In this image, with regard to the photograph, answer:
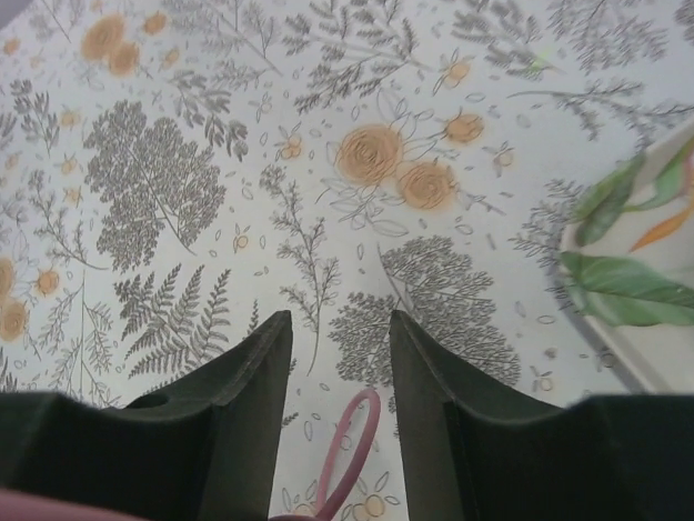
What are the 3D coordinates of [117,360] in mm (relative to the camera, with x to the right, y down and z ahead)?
(-147, 64, 276)

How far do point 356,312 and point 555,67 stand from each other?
172 mm

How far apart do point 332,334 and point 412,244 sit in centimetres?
6.5

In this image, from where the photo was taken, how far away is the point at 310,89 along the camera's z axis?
0.937ft

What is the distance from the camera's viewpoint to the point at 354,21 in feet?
0.951

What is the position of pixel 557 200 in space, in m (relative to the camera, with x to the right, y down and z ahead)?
(0.106, -0.030, 0.218)

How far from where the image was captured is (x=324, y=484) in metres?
0.216

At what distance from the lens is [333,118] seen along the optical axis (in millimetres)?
274

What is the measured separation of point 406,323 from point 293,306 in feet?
0.420

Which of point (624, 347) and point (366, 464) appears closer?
point (624, 347)

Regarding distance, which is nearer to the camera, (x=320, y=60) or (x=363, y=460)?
(x=363, y=460)

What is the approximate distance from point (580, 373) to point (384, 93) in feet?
0.616

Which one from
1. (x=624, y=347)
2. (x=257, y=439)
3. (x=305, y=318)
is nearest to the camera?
(x=257, y=439)

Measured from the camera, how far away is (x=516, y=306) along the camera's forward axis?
21.1 cm

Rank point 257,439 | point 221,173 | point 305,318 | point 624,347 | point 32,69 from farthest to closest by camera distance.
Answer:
point 32,69 > point 221,173 > point 305,318 > point 624,347 > point 257,439

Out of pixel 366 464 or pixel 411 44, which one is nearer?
pixel 366 464

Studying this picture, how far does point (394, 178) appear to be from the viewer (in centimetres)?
25.0

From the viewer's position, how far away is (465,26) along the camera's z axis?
10.33 inches

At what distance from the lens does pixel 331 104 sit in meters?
0.277

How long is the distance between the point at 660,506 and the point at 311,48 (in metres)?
0.314

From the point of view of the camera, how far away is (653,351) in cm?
18.5

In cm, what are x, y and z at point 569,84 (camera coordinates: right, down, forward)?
(11.9, -9.4, 23.3)

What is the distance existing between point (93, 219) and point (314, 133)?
0.580 feet
